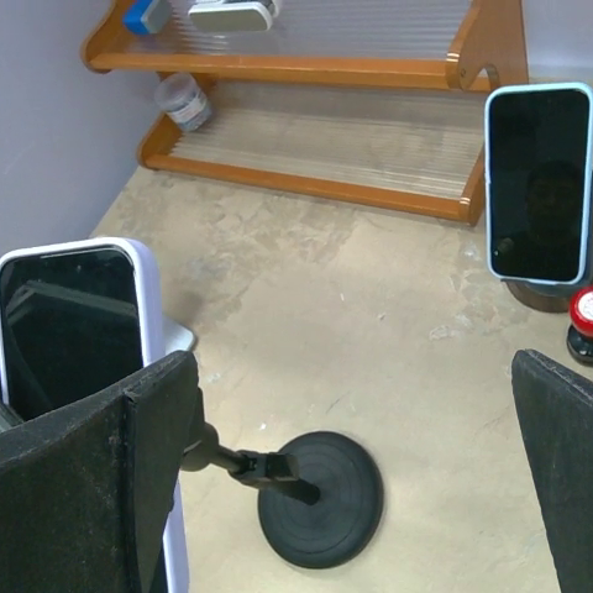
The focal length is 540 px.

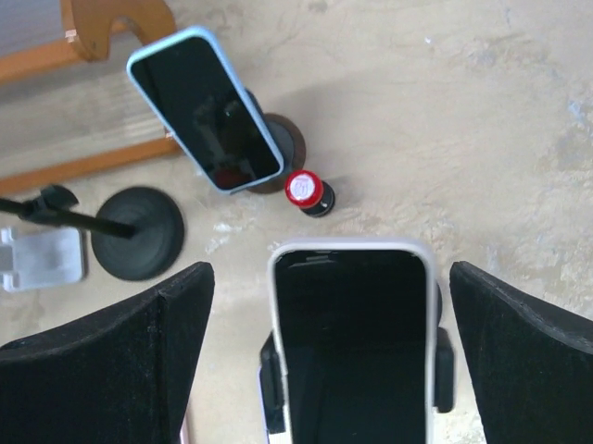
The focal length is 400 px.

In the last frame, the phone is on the left.
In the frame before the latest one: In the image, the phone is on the right.
